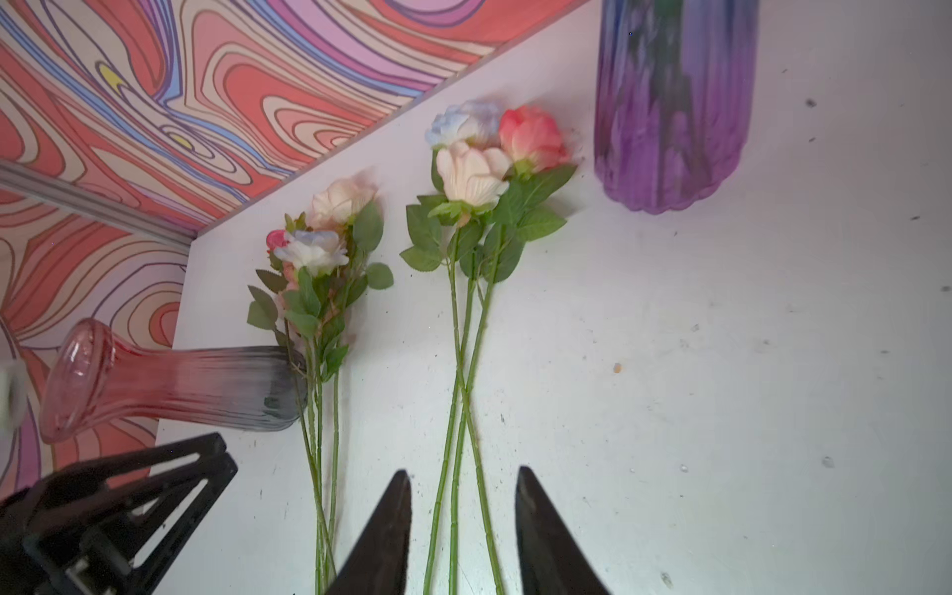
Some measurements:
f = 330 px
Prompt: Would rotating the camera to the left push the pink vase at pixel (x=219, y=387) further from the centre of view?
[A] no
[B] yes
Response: [A] no

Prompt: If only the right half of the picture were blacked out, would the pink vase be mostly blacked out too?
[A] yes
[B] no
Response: [B] no

